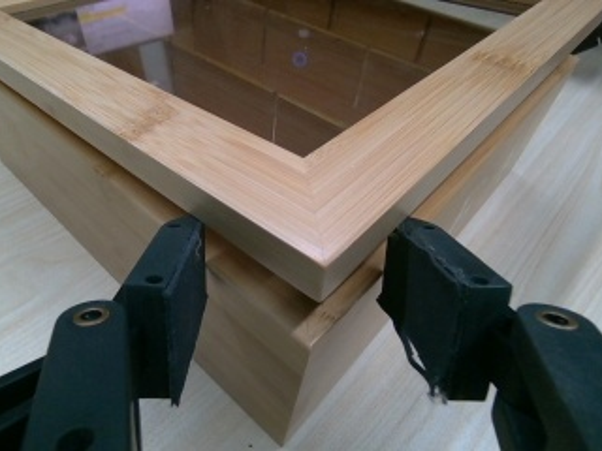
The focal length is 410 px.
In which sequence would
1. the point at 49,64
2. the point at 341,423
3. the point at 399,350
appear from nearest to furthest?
the point at 49,64 < the point at 341,423 < the point at 399,350

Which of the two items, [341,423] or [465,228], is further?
[465,228]

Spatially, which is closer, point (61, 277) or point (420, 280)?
point (420, 280)

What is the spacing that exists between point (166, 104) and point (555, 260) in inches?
8.31

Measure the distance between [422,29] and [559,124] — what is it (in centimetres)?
14.8

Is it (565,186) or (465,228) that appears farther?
(565,186)

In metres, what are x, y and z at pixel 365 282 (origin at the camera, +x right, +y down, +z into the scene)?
(0.014, 0.013, 0.093)

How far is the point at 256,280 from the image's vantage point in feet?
0.29

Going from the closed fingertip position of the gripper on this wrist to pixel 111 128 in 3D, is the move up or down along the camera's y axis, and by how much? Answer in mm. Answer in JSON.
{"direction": "up", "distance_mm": 31}

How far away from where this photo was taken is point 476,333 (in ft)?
0.24

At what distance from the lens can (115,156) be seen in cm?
10.4

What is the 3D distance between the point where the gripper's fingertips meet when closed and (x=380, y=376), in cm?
8.3

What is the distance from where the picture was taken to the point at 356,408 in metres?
0.16

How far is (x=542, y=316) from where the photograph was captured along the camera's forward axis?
68 millimetres

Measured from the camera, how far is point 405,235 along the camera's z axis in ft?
0.29

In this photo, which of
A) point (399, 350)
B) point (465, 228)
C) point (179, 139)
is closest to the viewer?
point (179, 139)

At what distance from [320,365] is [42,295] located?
0.14m

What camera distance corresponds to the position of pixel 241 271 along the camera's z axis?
0.298 ft

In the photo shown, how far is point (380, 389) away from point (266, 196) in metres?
0.11

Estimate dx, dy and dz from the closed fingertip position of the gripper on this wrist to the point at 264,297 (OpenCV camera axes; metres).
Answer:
(-0.006, 0.008, -0.027)

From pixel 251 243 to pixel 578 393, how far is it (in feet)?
0.18

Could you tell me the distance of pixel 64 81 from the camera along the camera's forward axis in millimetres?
117

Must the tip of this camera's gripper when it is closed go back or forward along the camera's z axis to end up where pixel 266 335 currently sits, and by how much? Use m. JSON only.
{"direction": "back", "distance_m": 0.024}

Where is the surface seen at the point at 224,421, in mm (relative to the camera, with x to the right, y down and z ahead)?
(-28, 72, 147)

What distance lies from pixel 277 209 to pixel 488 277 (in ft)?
0.13

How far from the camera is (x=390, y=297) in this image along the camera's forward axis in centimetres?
9.4

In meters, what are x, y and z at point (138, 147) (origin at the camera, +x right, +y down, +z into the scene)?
(-0.038, -0.018, 0.092)
